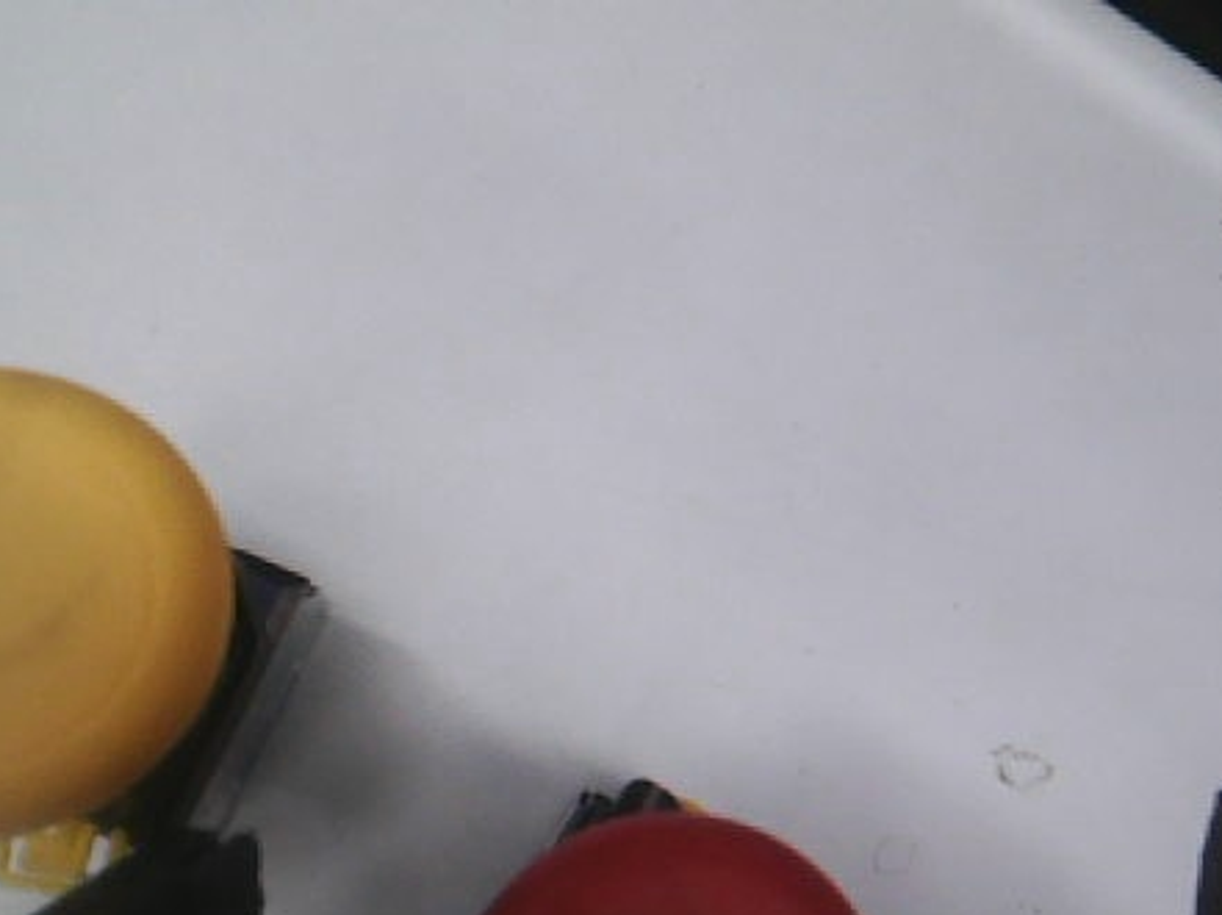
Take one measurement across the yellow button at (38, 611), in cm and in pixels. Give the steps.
Actual size ≈ 3.6 cm
Opposite edges: (38, 375), (38, 824)
Size in the image = 824 - 375 = 449 px
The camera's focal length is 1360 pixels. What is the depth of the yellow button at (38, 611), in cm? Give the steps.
Distance from the camera = focal length × actual size / size in the image = 1360 × 3.6 / 449 = 10.9 cm
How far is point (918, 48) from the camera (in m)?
0.22
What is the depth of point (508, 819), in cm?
18.4
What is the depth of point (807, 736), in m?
0.19
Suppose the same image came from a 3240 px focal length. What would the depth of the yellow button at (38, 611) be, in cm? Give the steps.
Distance from the camera = focal length × actual size / size in the image = 3240 × 3.6 / 449 = 26.0 cm
